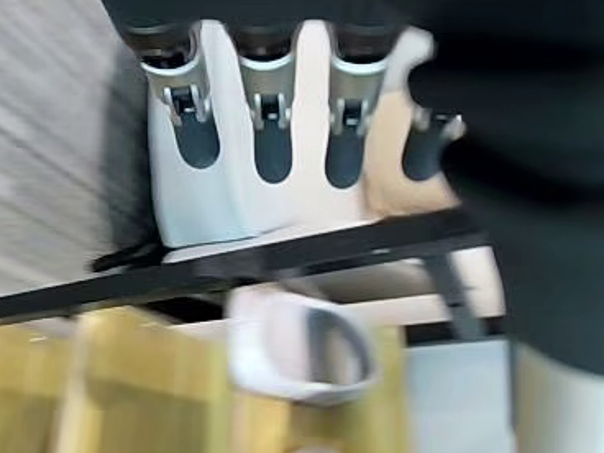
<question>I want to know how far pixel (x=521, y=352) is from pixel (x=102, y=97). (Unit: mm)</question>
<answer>1024</answer>
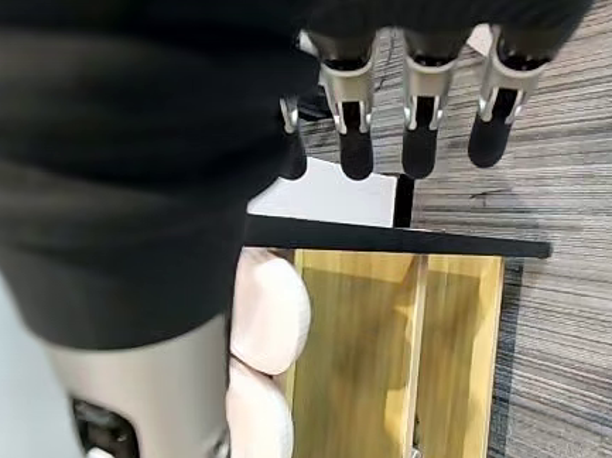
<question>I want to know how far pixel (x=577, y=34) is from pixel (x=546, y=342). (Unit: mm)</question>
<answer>454</answer>
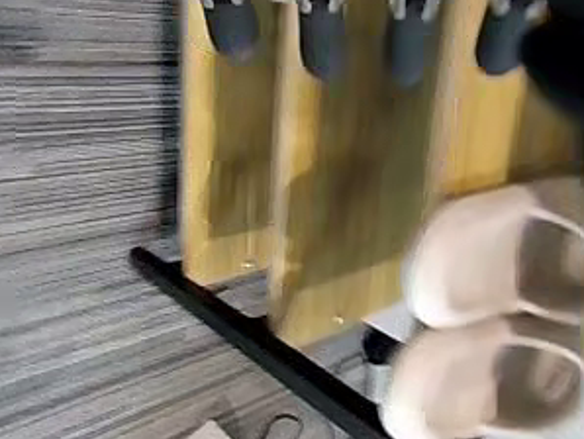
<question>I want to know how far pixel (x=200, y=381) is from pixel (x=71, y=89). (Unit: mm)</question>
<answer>477</answer>
